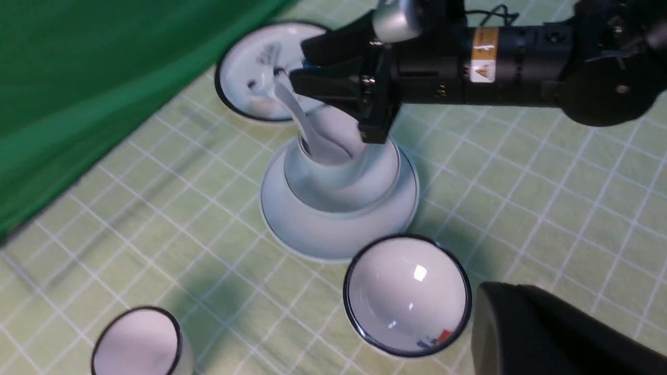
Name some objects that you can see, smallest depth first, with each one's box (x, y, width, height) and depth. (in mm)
white bowl with black rim: [91, 306, 103, 69], 416 mm
white bowl with black rim: [343, 234, 129, 124], 448 mm
green cloth: [0, 0, 289, 240], 544 mm
white bowl with black rim: [214, 21, 115, 105], 664 mm

